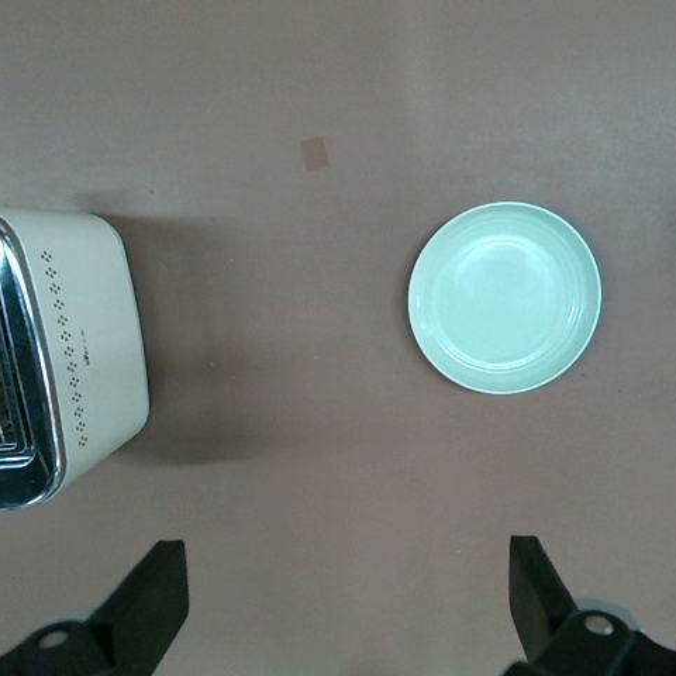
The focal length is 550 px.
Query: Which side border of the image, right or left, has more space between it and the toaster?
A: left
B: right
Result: B
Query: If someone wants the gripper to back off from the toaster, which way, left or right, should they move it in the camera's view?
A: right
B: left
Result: A
